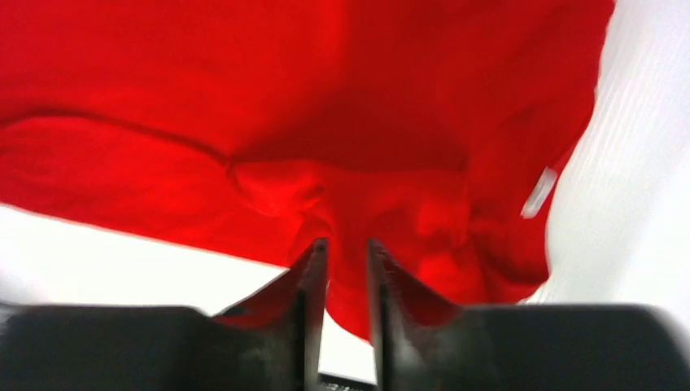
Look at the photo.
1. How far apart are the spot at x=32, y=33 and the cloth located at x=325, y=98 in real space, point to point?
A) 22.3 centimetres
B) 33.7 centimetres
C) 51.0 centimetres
A)
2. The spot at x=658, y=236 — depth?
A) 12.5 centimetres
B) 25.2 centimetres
B)
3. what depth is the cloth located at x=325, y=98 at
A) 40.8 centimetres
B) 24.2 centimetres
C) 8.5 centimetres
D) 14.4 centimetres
B)
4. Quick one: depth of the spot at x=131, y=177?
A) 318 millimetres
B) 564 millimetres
A)
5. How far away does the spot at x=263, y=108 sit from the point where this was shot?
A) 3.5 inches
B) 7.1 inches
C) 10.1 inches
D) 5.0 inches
C)
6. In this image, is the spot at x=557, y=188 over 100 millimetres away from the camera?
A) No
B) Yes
B)
